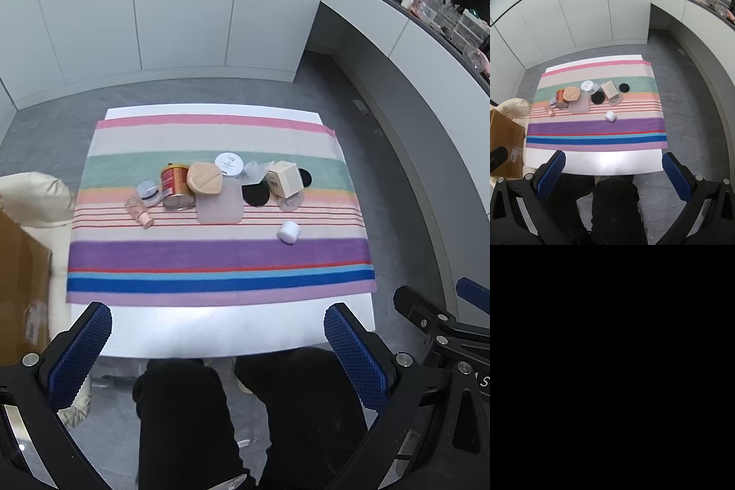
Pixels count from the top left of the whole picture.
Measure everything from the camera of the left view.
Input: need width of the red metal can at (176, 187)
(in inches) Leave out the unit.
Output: 1.8
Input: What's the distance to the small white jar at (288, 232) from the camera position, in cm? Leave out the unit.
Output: 44.4
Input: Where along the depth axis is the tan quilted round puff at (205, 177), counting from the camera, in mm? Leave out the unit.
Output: 437
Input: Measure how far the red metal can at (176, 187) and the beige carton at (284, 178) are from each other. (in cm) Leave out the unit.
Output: 19.1
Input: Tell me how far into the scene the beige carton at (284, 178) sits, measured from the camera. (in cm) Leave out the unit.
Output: 43.9
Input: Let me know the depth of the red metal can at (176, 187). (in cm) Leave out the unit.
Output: 42.6
